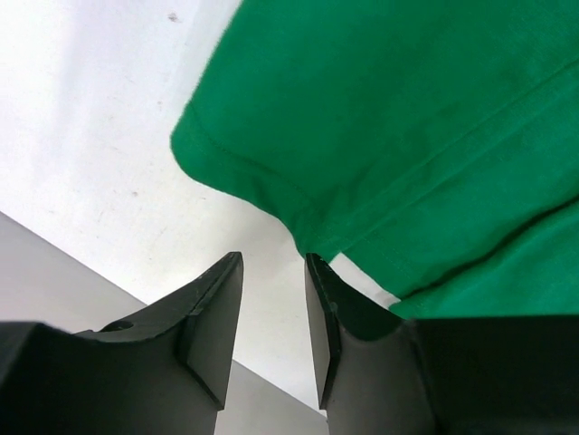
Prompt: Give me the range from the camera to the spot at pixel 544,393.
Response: The depth is 3.0 cm.

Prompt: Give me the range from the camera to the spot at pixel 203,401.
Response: The depth is 9.0 cm.

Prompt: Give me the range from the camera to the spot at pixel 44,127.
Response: The depth is 18.4 cm.

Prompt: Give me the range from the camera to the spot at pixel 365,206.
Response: The depth is 14.8 cm.

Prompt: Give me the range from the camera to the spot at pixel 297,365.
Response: The depth is 26.1 cm.

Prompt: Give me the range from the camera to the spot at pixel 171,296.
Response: The depth is 9.7 cm.

